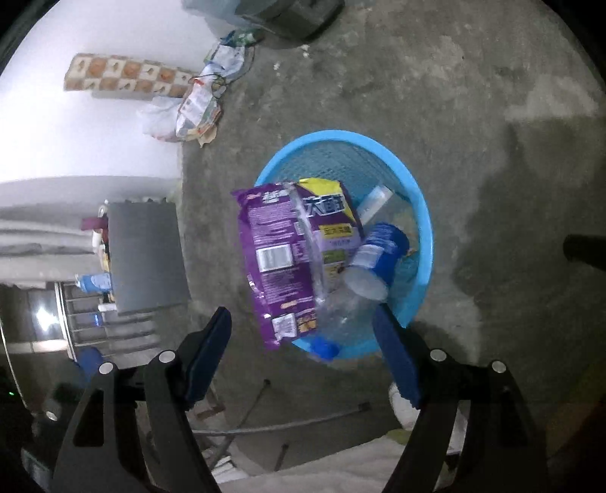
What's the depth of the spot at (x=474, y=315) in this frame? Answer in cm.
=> 29.5 cm
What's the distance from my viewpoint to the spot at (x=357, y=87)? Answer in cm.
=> 40.0 cm
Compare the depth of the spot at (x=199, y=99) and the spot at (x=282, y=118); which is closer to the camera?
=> the spot at (x=282, y=118)
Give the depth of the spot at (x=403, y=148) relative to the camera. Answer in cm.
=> 35.9 cm
